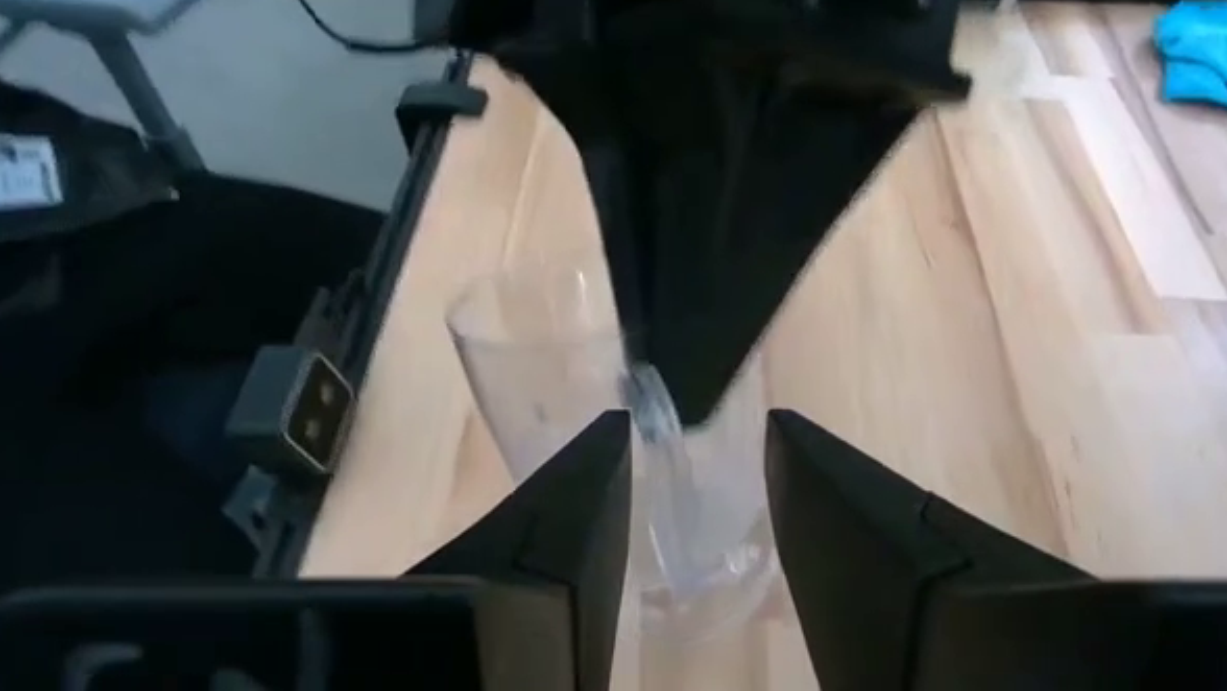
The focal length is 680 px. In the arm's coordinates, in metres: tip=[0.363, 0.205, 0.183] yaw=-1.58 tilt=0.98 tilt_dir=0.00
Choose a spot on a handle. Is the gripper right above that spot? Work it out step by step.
Handle: pixel (660, 431)
Spot straight below the gripper: (675, 652)
Gap right in the picture ~ -0.007 m
Gap up in the picture ~ 0.009 m
Picture right, in the arm's axes = (cos(yaw), sin(yaw)) = (cos(-1.58), sin(-1.58)) = (-0.009, -1.000)
Picture up, in the arm's axes = (-sin(yaw), cos(yaw)) = (1.000, -0.009)
Move = gap right * picture right + gap up * picture up = -0.007 * (-0.009, -1.000) + 0.009 * (1.000, -0.009) = (0.009, 0.007) m
Goal = tip + move = (0.363, 0.205) + (0.009, 0.007) = (0.372, 0.212) m
Distance to move = sqrt(0.009**2 + 0.007**2) = 0.011 m
Lined up (within 0.02 m)? 0.011 < 0.02, so yes
